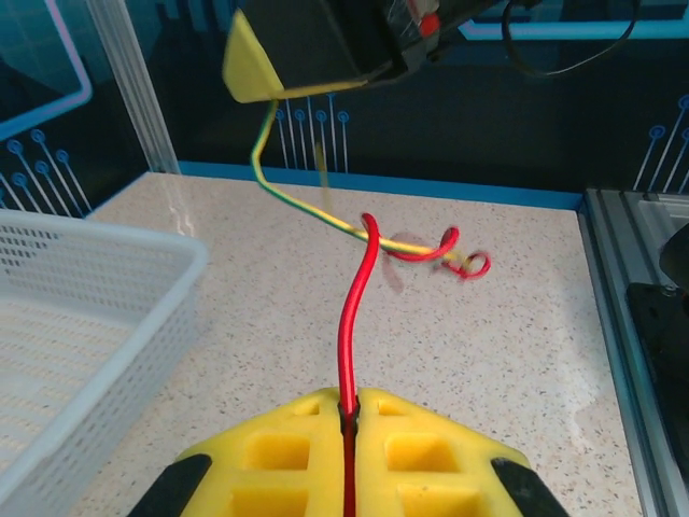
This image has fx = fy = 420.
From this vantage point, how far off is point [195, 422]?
35.4 cm
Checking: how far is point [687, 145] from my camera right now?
52.8 cm
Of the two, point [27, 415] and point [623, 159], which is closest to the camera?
point [27, 415]
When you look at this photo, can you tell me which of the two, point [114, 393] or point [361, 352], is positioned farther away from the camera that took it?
point [361, 352]
